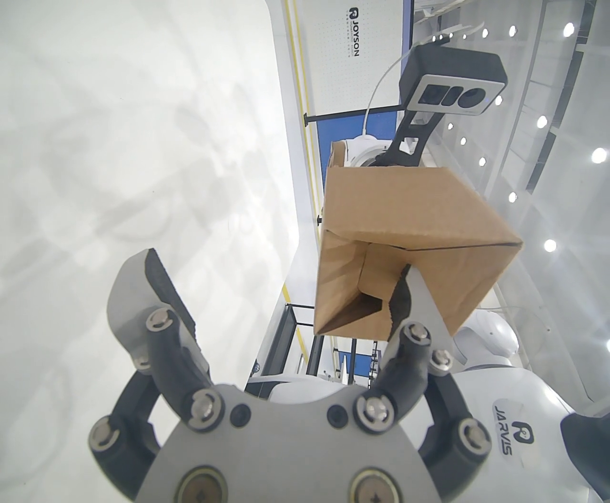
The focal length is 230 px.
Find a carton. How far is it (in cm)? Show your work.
Location: (411, 223)
Edge pixels: (321, 237), (515, 256)
Size in pixels = √((515 - 321)² + (256 - 237)²) = 195 px
Physical size ≈ 8.4 cm
Distance from the camera = focal length · physical size / size in pixels = 230 · 8.4 / 195 = 9.9 cm
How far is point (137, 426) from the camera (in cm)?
6.6
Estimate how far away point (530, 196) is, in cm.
385.3
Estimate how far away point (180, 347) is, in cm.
7.1
